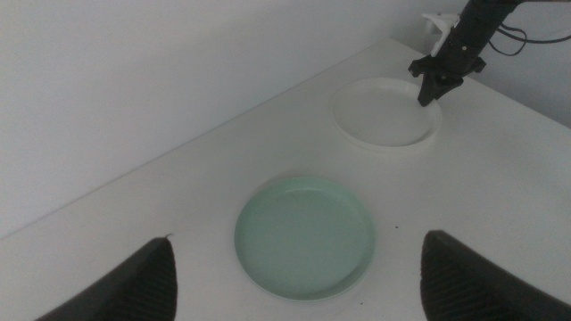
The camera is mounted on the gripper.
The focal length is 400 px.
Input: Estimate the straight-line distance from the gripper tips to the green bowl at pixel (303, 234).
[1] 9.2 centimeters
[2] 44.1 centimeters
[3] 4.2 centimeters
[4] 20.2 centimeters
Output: 2
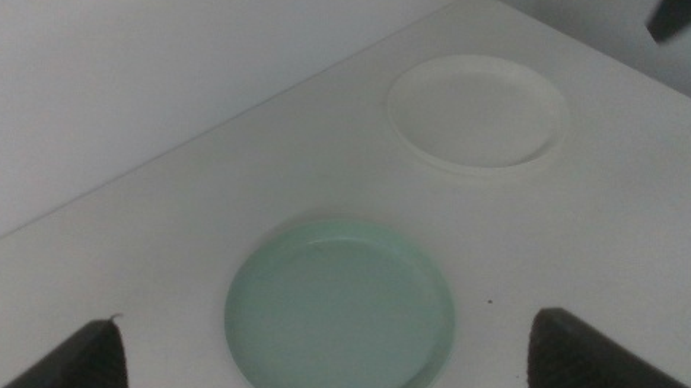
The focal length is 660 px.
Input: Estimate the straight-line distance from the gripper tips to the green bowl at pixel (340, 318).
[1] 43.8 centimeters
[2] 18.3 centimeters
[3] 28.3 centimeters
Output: 1
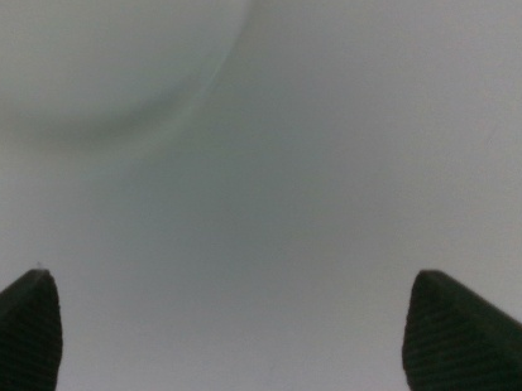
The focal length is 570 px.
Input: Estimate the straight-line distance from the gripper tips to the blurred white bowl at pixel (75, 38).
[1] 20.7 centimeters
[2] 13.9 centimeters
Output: 1
